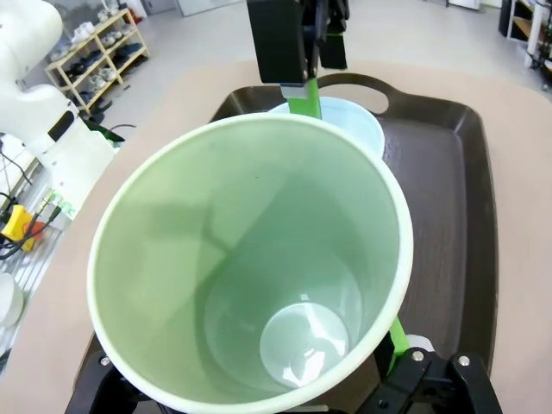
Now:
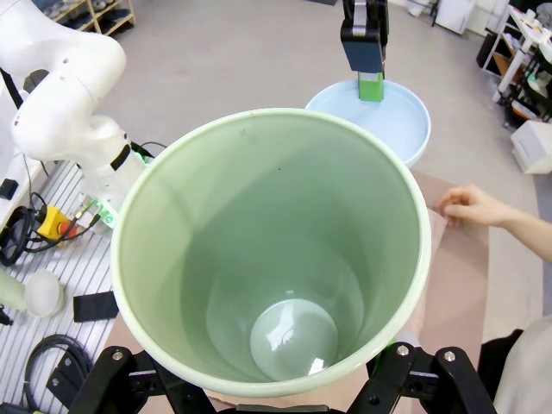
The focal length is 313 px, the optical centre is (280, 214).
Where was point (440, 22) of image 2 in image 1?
[453, 2]
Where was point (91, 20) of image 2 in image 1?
[103, 56]
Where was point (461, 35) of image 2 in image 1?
[477, 10]
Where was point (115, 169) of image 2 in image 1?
[55, 139]
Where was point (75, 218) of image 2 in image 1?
[36, 213]
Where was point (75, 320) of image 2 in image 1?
hidden
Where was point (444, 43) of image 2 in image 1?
[462, 20]
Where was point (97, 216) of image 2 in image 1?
[58, 208]
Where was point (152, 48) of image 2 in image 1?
[166, 75]
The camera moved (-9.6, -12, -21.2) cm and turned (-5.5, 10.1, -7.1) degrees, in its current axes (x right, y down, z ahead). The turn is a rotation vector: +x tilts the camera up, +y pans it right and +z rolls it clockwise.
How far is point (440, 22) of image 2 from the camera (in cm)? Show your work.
Match in image 1: (453, 2)
Lens distortion: too large to triangulate
Depth ≈ 262.5 cm
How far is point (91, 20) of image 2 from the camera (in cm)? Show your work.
Match in image 1: (103, 56)
Lens distortion: too large to triangulate
Depth ≈ 201.4 cm
